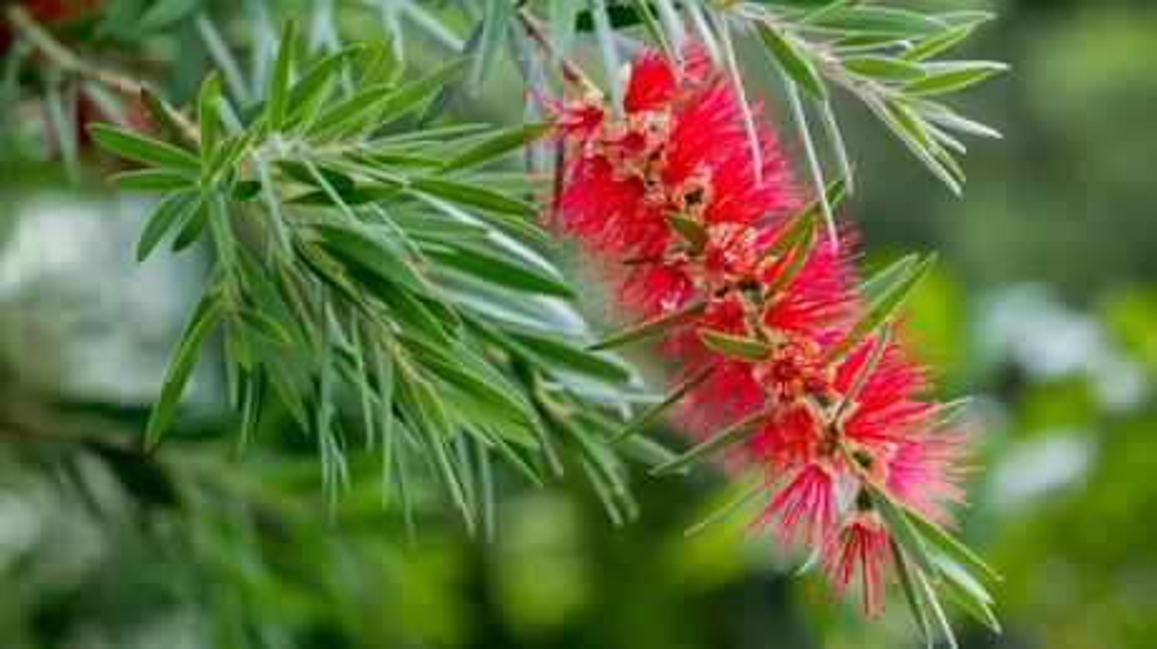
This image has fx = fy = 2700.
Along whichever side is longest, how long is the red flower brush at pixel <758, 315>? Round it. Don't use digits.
Fourteen centimetres

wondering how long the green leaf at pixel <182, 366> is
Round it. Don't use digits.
Four centimetres

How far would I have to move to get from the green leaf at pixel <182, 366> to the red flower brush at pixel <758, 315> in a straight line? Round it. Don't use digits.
Fifteen centimetres

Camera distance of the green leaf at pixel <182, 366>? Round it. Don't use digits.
Sixty-eight centimetres

